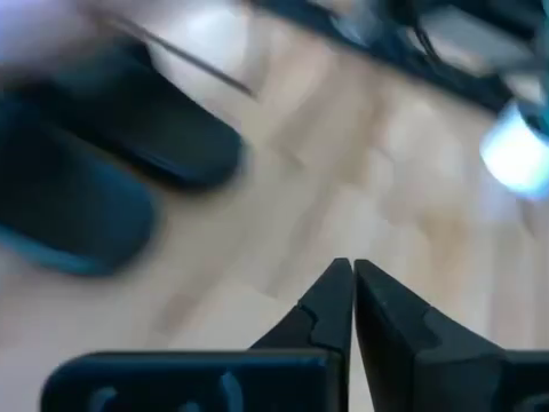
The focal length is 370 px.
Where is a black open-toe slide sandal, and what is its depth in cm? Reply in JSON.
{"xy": [52, 200], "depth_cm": 28.0}
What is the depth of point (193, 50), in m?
0.505
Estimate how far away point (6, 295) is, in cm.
25.6
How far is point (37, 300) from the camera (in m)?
0.260
